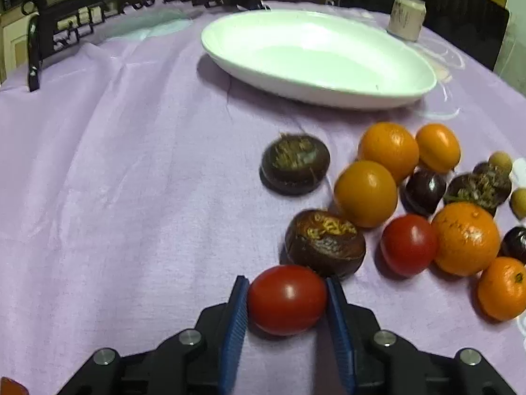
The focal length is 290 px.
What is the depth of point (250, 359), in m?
0.112
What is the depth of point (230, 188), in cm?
17.0
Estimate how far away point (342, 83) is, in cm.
26.7
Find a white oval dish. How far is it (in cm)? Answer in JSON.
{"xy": [319, 56], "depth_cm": 30.9}
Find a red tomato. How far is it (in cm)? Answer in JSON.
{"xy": [287, 306], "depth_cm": 10.5}
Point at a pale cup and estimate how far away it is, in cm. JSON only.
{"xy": [406, 16], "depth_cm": 42.1}
